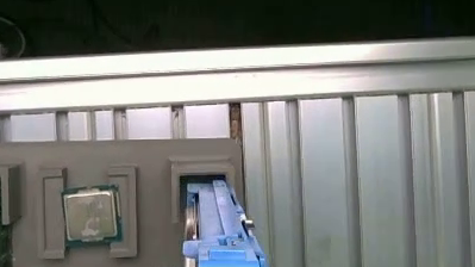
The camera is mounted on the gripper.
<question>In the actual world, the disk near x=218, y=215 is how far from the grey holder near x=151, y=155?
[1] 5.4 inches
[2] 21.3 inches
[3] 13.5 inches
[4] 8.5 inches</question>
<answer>1</answer>
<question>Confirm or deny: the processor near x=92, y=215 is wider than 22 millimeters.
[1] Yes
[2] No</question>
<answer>1</answer>
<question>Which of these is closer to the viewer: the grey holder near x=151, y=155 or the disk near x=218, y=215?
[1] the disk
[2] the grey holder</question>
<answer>1</answer>
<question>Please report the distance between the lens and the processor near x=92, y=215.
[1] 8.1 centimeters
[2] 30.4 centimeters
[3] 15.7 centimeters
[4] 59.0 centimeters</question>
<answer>2</answer>
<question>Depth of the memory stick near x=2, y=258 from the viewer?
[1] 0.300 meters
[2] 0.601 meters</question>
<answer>1</answer>
